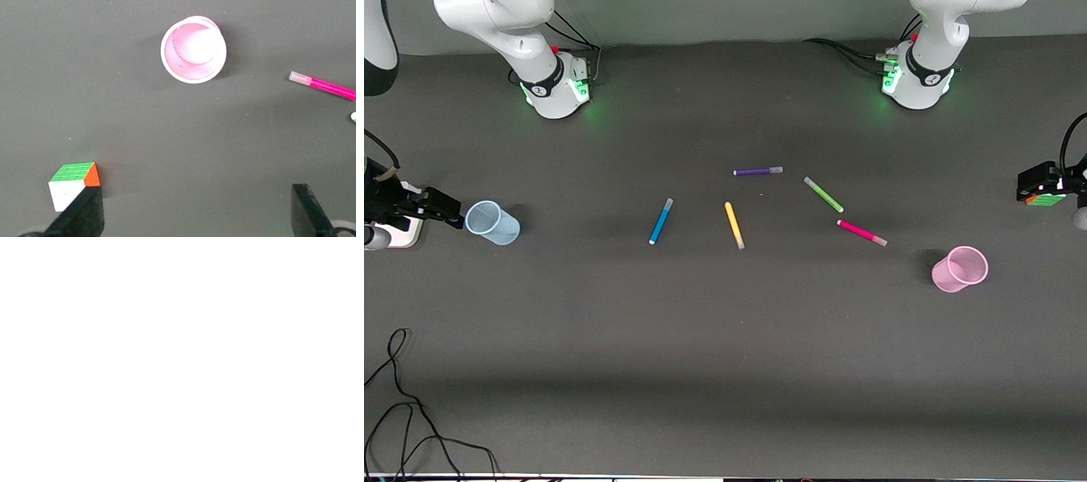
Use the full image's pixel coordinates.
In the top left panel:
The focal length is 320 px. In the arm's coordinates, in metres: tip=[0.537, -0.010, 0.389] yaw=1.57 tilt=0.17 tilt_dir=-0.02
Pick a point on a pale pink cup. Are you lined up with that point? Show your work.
Pale pink cup: pixel (193, 49)
Going straight down, the gripper lands at: (211, 72)
Offset right in the image ≈ -0.032 m
Offset up in the image ≈ 0.021 m
Image right, in the arm's axes = (cos(yaw), sin(yaw)) = (cos(1.57), sin(1.57)) = (0.001, 1.000)
Image up, in the arm's axes = (-sin(yaw), cos(yaw)) = (-1.000, 0.001)
Move = offset right × image right + offset up × image up = -0.032 × (0.001, 1.000) + 0.021 × (-1.000, 0.001) = (-0.021, -0.032) m
Goal = tip + move = (0.537, -0.010) + (-0.021, -0.032) = (0.516, -0.042) m
Distance to move = √((-0.021)² + (-0.032)²) = 0.038 m
Lined up (within 0.02 m)? 0.038 ≥ 0.02, so no
